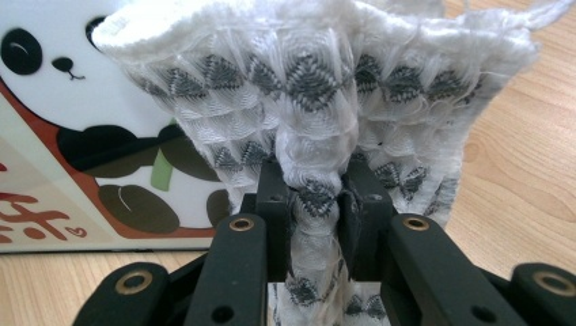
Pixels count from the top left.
The spot at [44, 264] appears at a camera distance of 7.8 inches.
Relative to the camera, the spot at [535, 283] sits at a depth of 2.1 inches.
Comparing the spot at [276, 270] and the spot at [57, 101], the more distant object is the spot at [57, 101].
The z-distance from the camera to the spot at [171, 246] is 7.0 inches.
Of the spot at [199, 129] and the spot at [463, 212], the camera is farther from the spot at [463, 212].
Going straight from the spot at [463, 212] to the spot at [276, 270] covers 4.9 inches.
